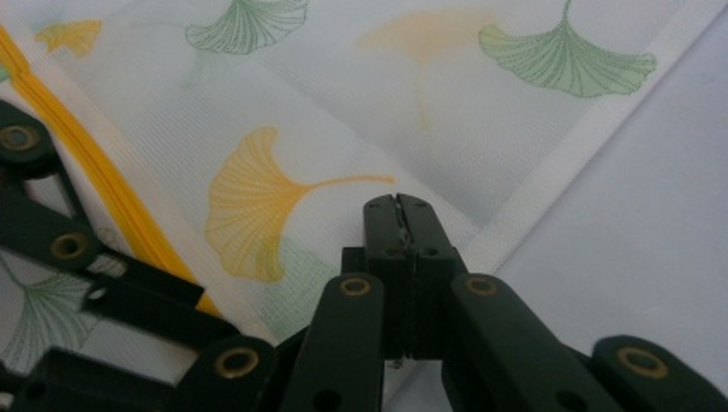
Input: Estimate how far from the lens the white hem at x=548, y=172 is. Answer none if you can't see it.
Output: 11.2 cm
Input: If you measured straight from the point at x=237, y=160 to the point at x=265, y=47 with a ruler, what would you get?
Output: 5.4 cm
